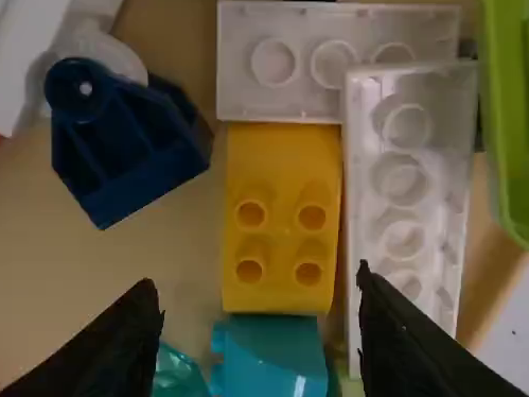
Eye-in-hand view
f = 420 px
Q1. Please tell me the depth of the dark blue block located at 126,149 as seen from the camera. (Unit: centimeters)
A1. 9.8 cm

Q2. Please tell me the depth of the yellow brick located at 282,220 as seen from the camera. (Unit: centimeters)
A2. 11.4 cm

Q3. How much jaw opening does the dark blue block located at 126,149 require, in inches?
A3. 1.3 in

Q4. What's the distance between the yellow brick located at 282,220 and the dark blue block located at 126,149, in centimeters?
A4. 4.6 cm

